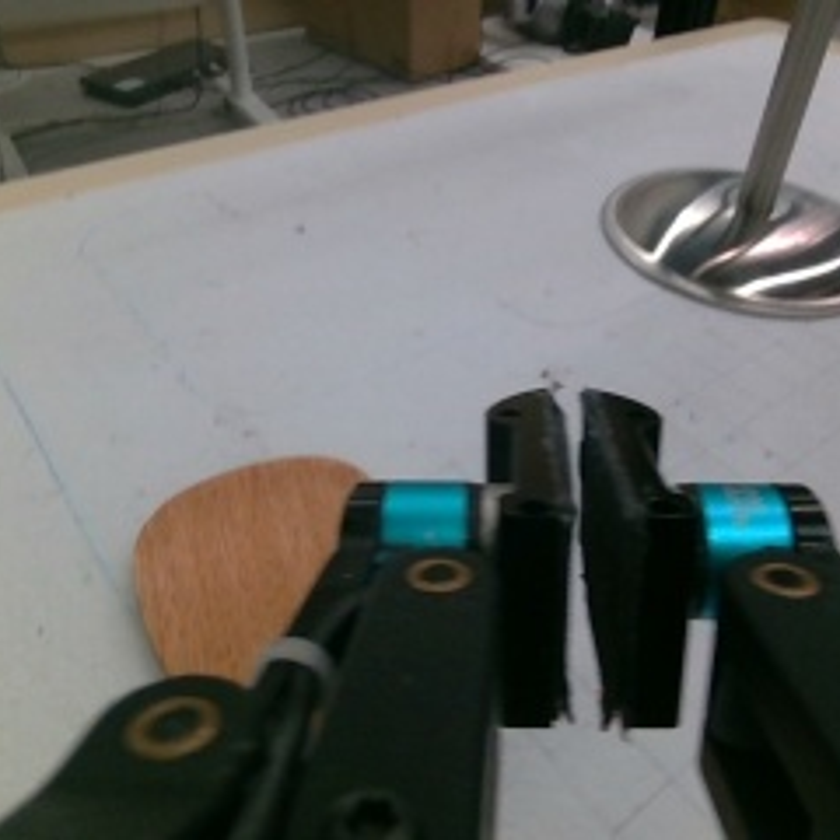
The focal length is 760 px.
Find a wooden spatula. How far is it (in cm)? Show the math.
Location: (239, 540)
Opposite edges: (165, 663), (284, 460)
Span in the image = √((284 − 165)² + (663 − 460)²) = 235 px
Physical span ≈ 7.2 cm
Depth = focal length × physical span ÷ span in the image = 760 × 7.2 ÷ 235 = 23.3 cm
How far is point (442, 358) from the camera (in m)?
0.31
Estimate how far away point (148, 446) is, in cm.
26.4
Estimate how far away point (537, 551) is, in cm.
7.4
